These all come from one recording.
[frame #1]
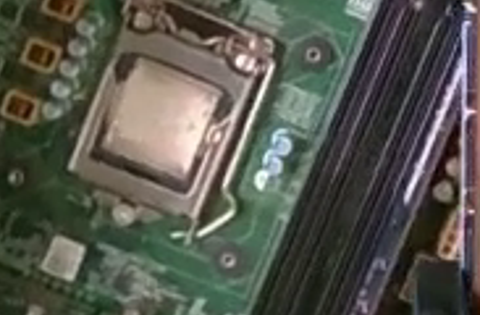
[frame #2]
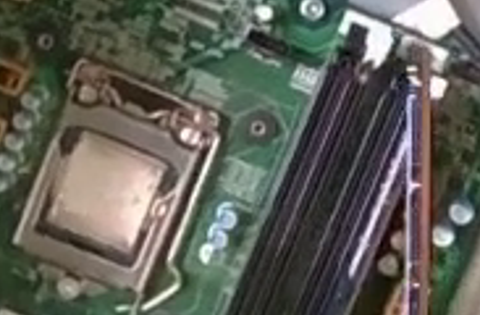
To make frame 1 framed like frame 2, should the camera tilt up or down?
Up

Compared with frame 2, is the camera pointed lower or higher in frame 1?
Lower

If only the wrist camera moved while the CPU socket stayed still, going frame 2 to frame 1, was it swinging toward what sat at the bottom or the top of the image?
The bottom

